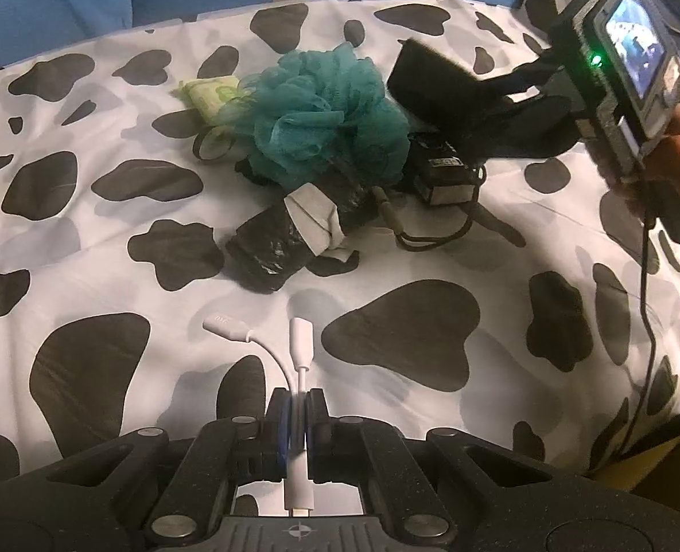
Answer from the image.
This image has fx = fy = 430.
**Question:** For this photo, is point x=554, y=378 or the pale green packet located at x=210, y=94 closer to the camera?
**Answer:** point x=554, y=378

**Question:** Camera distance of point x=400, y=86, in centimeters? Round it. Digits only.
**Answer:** 31

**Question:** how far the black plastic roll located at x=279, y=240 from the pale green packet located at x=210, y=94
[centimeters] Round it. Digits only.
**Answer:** 20

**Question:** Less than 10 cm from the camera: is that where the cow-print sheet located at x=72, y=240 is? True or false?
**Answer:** false

